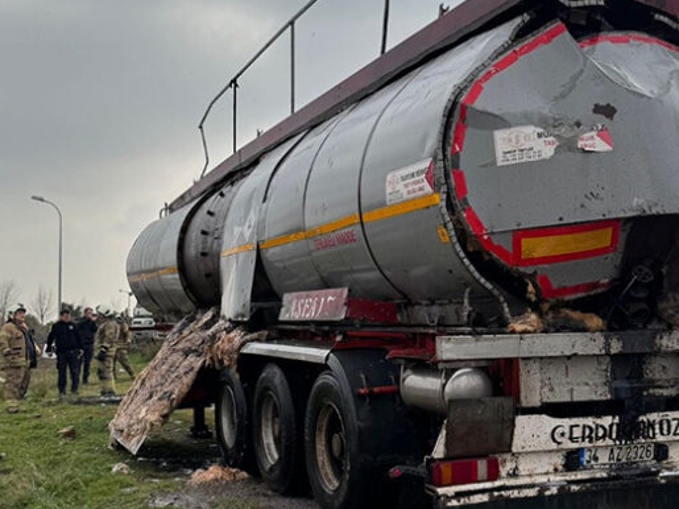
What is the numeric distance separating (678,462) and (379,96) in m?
3.33

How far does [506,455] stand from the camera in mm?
4506

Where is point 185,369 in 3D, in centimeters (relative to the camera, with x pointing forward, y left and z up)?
(896, 166, -124)

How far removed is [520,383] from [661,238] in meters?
1.24

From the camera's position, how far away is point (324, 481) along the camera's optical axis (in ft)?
20.3

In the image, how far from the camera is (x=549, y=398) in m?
4.69

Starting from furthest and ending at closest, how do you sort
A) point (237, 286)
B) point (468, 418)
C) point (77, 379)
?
point (77, 379), point (237, 286), point (468, 418)

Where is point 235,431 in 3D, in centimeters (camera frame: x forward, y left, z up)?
(814, 102, -173)

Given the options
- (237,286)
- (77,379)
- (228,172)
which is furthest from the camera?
(77,379)

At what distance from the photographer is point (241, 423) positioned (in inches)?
313

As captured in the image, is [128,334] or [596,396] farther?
[128,334]

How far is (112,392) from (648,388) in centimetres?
1335

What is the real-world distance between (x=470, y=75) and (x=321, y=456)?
121 inches

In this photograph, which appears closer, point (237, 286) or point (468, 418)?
point (468, 418)

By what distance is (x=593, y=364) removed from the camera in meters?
4.78

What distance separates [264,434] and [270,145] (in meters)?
3.32

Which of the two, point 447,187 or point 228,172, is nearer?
point 447,187

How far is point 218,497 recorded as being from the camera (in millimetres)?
7096

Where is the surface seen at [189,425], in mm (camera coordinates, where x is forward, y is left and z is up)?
(12126, 2183, -2479)

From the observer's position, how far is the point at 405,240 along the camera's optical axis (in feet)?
17.2

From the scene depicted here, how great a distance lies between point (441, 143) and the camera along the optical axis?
189 inches

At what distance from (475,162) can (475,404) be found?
4.40 ft

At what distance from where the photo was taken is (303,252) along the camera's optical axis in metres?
6.99
